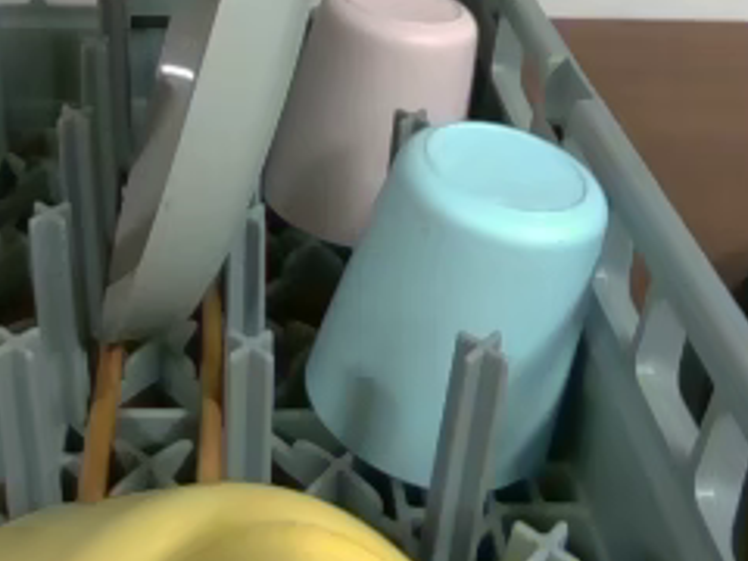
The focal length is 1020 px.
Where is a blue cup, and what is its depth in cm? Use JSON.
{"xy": [478, 250], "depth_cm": 24.9}
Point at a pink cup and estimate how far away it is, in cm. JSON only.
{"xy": [388, 51], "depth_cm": 34.5}
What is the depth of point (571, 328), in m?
0.26
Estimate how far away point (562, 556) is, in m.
0.18
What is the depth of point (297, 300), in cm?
36.7
